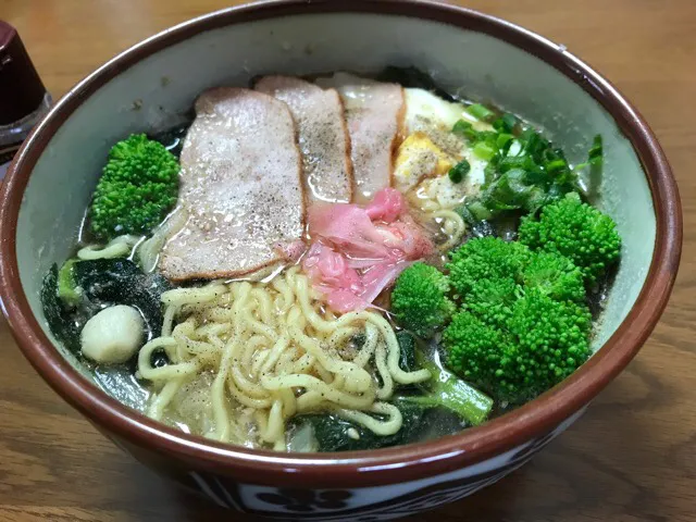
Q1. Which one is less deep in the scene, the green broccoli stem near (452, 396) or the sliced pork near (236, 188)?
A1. green broccoli stem

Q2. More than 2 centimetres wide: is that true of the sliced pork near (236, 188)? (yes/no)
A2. Yes

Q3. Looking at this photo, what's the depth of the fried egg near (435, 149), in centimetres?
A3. 33.7

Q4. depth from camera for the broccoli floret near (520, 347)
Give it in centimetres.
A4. 27.5

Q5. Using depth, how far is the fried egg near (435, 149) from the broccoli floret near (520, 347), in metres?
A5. 0.088

